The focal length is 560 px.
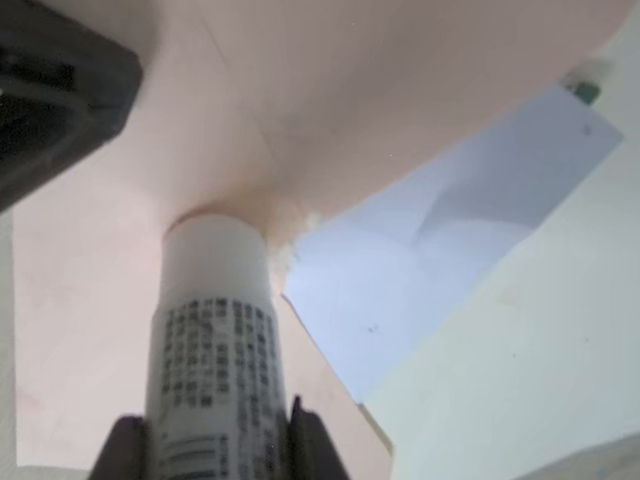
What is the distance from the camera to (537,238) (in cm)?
14.1

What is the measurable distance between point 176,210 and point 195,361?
3.8 centimetres

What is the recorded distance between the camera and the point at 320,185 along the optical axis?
0.395 ft

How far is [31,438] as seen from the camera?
0.159m

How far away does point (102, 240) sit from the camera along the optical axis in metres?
0.121

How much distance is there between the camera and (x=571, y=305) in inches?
6.20

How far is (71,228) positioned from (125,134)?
1.03 inches

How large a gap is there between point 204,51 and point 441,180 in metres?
0.057

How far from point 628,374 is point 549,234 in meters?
0.059

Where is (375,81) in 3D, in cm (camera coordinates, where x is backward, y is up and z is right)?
(-10.8, 2.9, 1.0)

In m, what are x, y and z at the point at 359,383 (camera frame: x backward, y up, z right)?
(-0.162, -0.034, 0.008)

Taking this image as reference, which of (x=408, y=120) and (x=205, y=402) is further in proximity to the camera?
(x=408, y=120)

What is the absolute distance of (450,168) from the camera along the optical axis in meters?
0.124

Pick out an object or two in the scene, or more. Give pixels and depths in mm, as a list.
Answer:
- white letter (420, 269): 140 mm
- white glue stick (217, 329): 95 mm

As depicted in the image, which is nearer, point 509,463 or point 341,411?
point 341,411

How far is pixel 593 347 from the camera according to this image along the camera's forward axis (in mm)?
169

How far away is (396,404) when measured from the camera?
0.172 metres

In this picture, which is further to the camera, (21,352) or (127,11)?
(21,352)
